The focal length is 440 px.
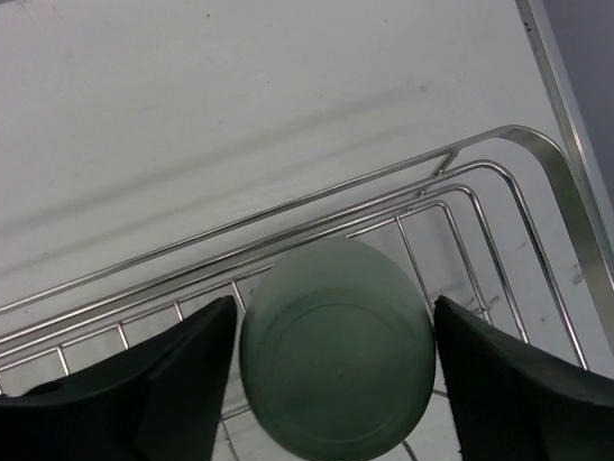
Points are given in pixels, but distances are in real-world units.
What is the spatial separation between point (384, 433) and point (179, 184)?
7.19 inches

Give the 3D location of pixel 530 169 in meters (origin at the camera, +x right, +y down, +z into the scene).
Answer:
(0.139, -0.038, 0.266)

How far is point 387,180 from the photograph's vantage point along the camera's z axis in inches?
10.12

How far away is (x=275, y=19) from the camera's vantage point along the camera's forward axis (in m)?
0.259

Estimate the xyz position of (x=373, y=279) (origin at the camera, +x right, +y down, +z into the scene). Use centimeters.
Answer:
(1.8, 1.3, 11.6)

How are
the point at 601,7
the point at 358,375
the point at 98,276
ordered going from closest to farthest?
1. the point at 358,375
2. the point at 98,276
3. the point at 601,7

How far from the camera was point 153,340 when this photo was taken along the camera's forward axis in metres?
0.100

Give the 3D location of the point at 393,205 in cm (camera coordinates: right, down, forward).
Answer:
(5.1, -1.4, 25.7)

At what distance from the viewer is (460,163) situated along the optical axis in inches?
10.35

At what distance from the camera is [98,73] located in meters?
0.249

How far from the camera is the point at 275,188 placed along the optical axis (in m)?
0.253

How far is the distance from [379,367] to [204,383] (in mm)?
43

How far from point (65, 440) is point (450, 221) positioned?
23.7 centimetres

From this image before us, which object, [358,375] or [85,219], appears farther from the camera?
[85,219]

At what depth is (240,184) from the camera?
0.251 metres

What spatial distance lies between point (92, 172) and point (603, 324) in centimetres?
31.9

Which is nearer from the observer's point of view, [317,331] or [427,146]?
[317,331]

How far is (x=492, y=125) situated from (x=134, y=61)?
0.694 ft

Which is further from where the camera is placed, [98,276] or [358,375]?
[98,276]

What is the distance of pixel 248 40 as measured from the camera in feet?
0.841

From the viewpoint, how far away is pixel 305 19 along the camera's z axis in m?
0.259

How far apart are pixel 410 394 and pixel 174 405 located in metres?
0.058

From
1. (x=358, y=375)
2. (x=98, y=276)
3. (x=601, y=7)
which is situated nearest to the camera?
(x=358, y=375)
